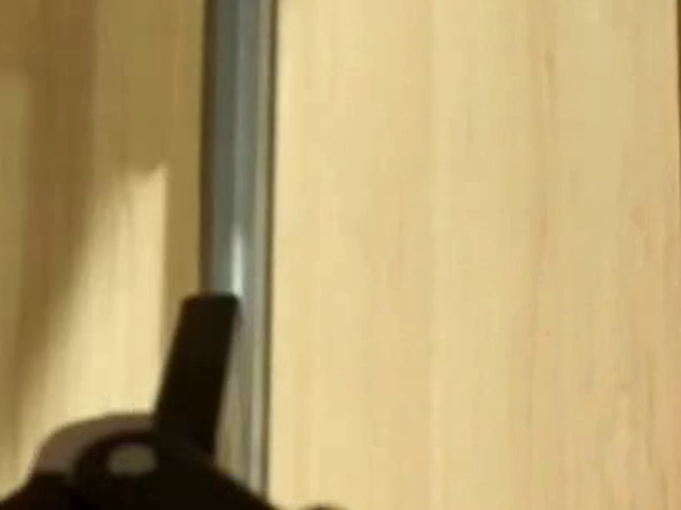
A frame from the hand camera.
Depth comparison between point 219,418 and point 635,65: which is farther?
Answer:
point 635,65
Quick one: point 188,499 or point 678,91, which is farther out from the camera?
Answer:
point 678,91
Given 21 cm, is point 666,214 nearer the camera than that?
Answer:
Nope.
